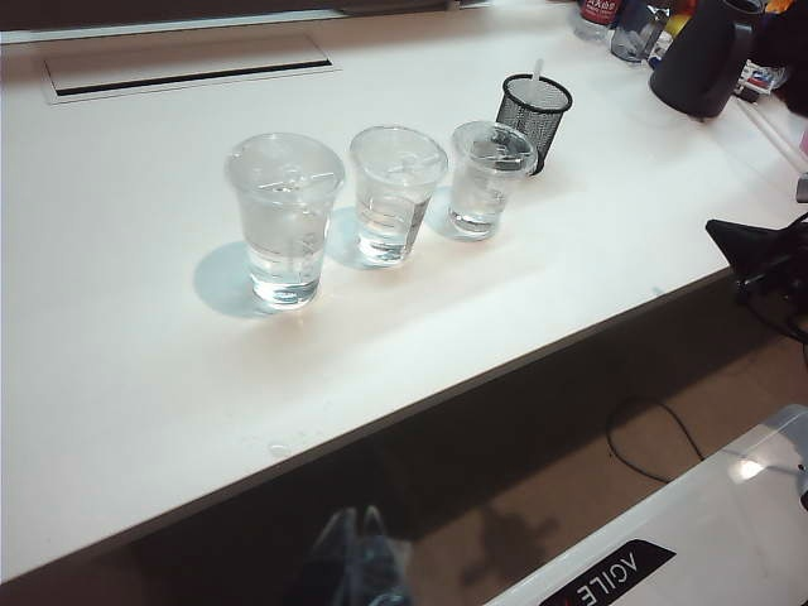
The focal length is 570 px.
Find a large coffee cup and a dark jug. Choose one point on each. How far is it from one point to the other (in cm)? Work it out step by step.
Large coffee cup: pixel (284, 221), depth ≈ 47.0 cm
Dark jug: pixel (701, 57), depth ≈ 94.4 cm
Gap across the image ≈ 66.8 cm
Depth gap = 94.4 − 47.0 = 47.4 cm
Straight-line distance = √(gap across the image² + depth gap²) = √(66.8² + 47.4²) = 81.9 cm
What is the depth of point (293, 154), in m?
0.494
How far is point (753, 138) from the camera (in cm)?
100.2
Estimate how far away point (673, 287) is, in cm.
69.9
